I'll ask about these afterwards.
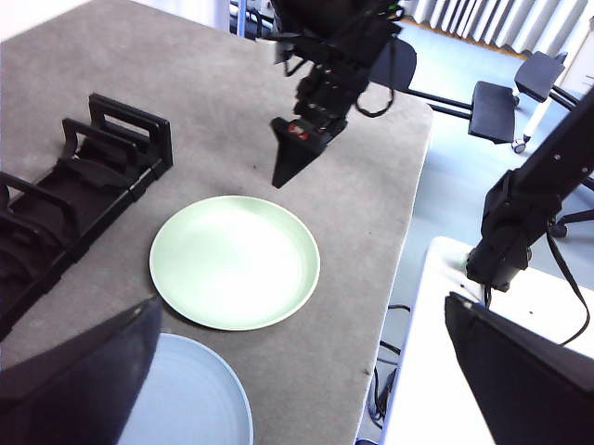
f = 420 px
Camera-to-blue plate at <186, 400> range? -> approximately 40.6 cm
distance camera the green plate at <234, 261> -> approximately 52.7 cm
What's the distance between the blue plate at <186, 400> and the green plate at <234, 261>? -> approximately 17.3 cm
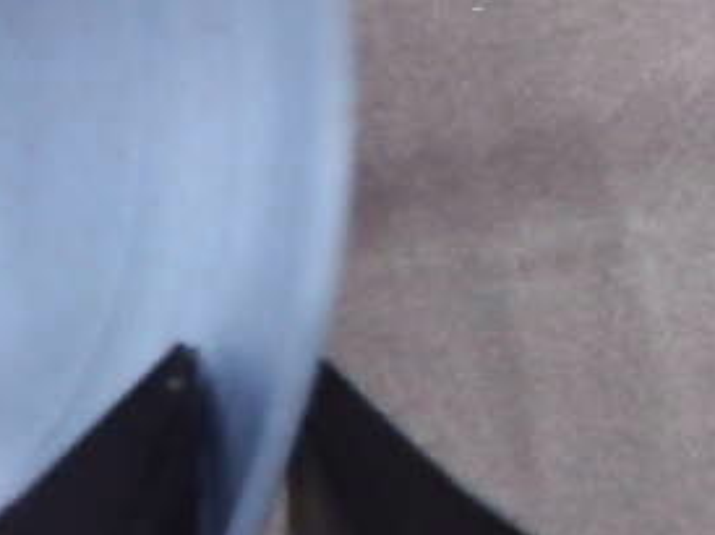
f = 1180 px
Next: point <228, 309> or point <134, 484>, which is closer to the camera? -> point <134, 484>
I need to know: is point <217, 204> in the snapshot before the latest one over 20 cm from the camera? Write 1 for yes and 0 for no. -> 1
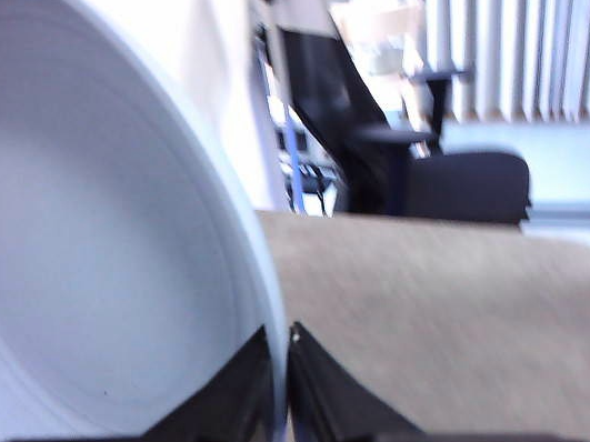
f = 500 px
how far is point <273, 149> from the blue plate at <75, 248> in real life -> approximately 143.2 cm
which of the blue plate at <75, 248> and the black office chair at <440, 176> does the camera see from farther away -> the black office chair
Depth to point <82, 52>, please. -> approximately 12.7 cm
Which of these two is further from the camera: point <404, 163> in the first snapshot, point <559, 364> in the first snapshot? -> point <404, 163> in the first snapshot
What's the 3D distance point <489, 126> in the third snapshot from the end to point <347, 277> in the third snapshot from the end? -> approximately 119.8 cm
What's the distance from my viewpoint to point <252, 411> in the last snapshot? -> approximately 8.9 cm
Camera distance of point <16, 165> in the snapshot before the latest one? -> approximately 15.9 cm
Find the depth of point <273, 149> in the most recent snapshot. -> approximately 157.2 cm
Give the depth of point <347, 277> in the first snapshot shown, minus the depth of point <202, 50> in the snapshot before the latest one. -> 37.9 cm
